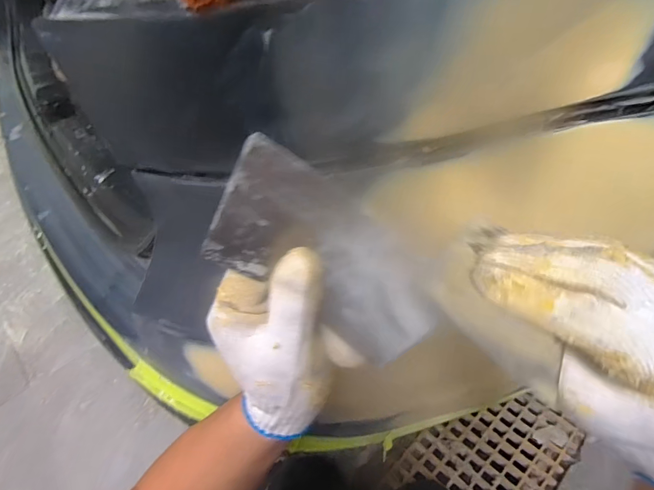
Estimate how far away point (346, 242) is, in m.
0.20
